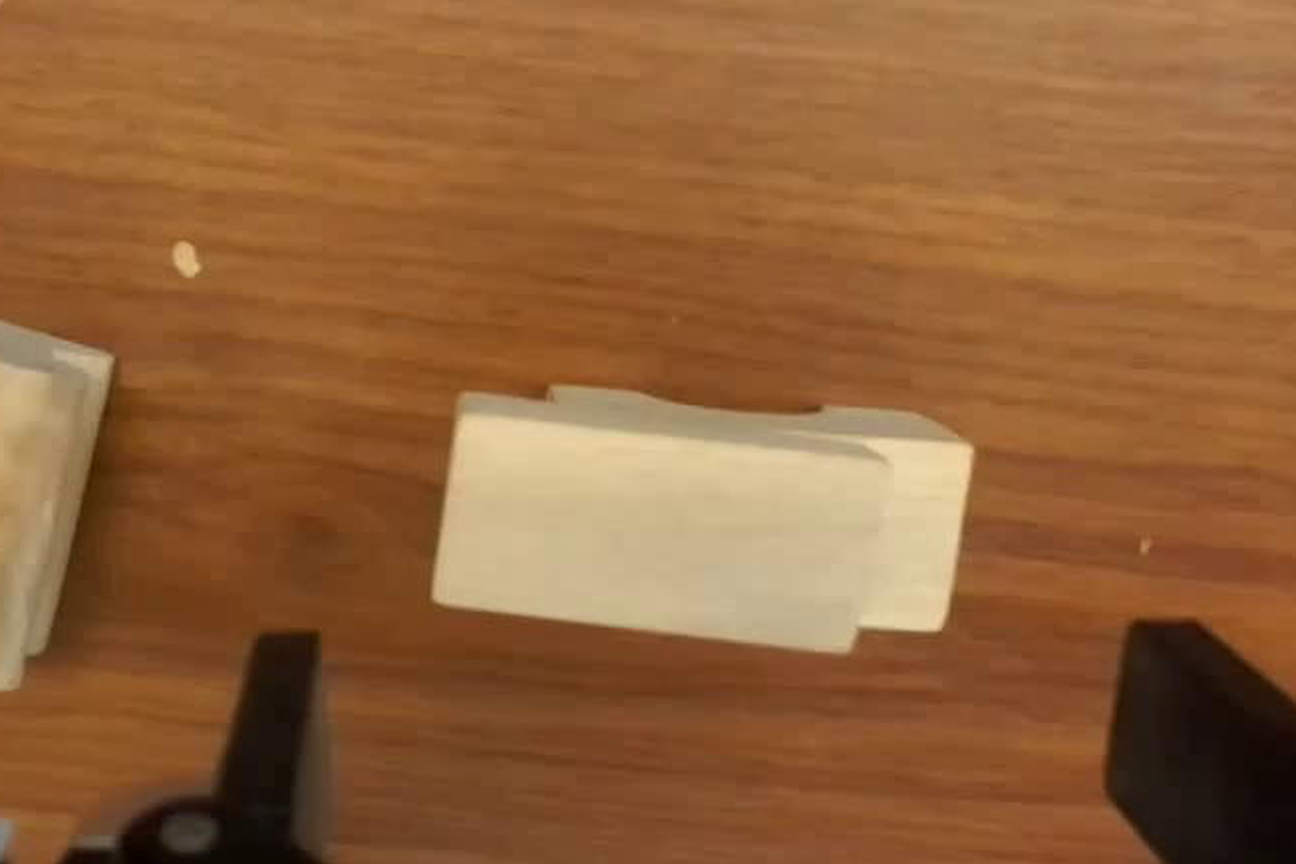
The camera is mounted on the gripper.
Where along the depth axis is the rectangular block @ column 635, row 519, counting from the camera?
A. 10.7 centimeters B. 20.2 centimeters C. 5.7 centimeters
B

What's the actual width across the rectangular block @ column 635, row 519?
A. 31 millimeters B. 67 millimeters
A

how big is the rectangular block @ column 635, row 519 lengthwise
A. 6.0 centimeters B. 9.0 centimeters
A

